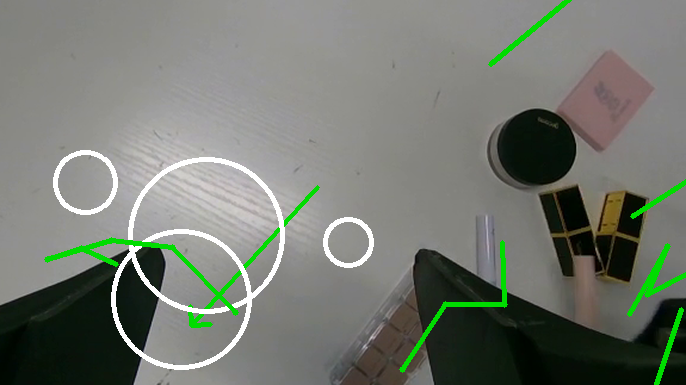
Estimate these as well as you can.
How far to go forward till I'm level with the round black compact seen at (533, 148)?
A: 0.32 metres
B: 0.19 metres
B
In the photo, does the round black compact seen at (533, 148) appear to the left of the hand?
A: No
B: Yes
A
